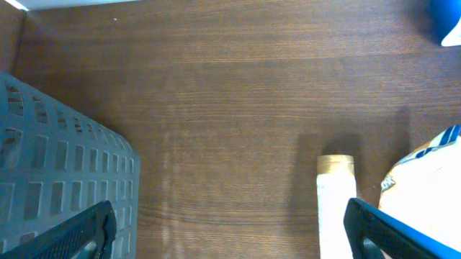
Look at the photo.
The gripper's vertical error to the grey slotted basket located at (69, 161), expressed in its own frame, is 50 mm down.
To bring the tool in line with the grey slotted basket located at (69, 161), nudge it left.
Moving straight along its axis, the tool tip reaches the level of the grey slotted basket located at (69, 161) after 111 mm.
